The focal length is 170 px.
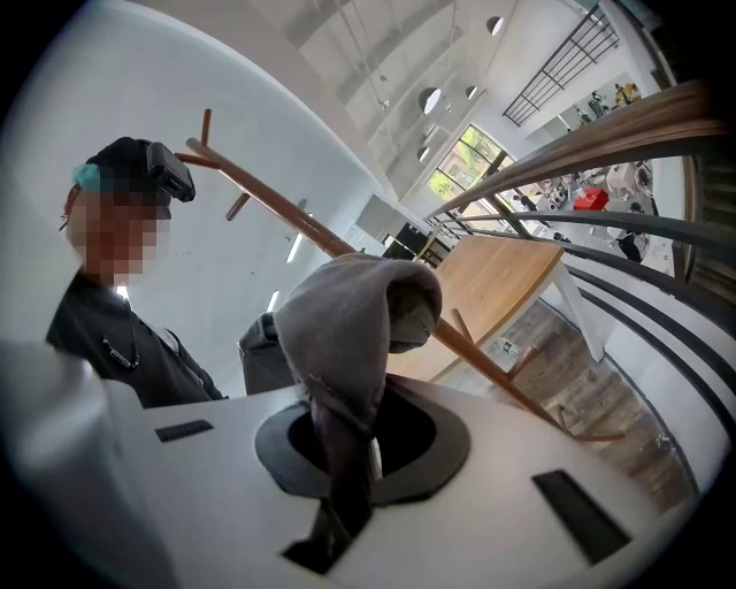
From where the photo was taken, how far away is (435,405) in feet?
0.22

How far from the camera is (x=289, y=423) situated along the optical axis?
56 mm

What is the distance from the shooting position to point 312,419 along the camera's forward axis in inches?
2.56

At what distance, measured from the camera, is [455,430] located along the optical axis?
51 millimetres

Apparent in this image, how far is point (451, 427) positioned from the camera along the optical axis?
0.176 feet

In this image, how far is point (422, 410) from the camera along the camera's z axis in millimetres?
65
